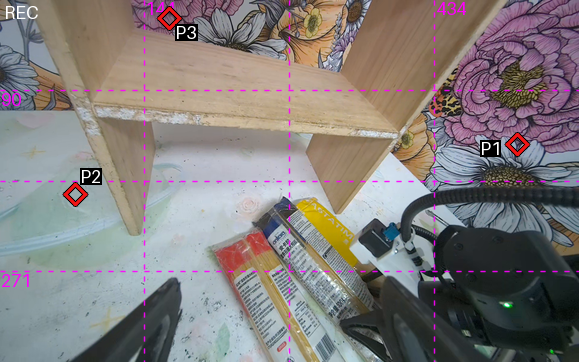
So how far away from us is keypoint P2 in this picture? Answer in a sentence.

Keypoint P2 has a depth from the camera of 33.2 cm.

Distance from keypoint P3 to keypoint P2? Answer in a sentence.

The distance of keypoint P2 from keypoint P3 is about 37.0 cm.

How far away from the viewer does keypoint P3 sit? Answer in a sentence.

Looking through the camera, keypoint P3 is about 43.5 cm away.

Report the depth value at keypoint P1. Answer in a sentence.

Keypoint P1 lies at roughly 51.1 cm from the camera.

